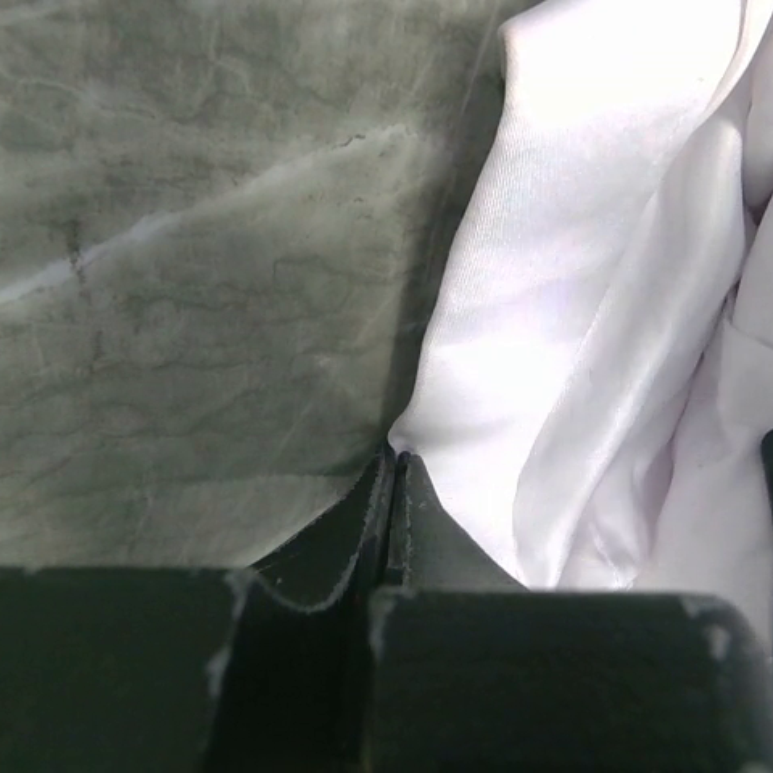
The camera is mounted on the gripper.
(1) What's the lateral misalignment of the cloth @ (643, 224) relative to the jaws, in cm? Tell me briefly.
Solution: Something like 5.4 cm to the right.
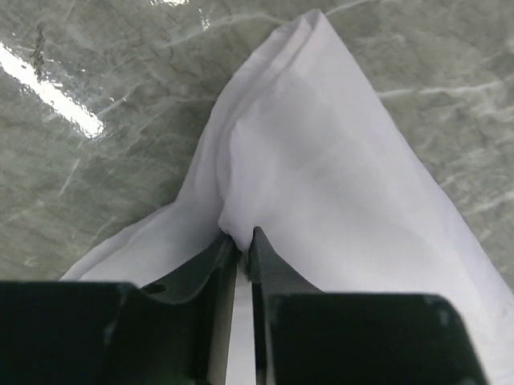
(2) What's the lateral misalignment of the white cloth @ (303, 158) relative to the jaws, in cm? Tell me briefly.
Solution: Something like 3.0 cm to the right.
